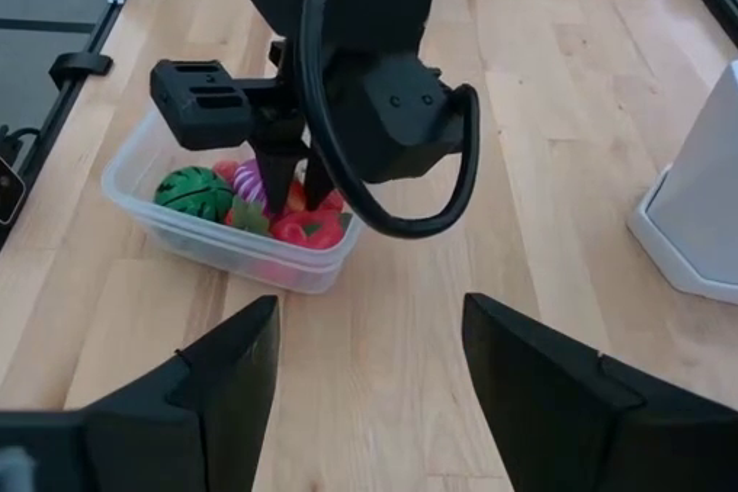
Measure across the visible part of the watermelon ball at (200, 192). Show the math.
True span ≈ 5.0 cm
Edge pixels: (163, 181), (231, 201)
Span in pixels = √((231 - 163)² + (201 - 181)²) = 71 px
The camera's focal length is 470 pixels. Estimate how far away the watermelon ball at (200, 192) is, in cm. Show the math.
Depth = focal length × true span / span in pixels = 470 × 5.0 / 71 = 33.1 cm
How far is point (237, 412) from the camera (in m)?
0.07
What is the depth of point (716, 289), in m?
0.34
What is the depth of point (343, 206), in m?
0.37
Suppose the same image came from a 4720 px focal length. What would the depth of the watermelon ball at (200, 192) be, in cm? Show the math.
Depth = focal length × true span / span in pixels = 4720 × 5.0 / 71 = 332.4 cm
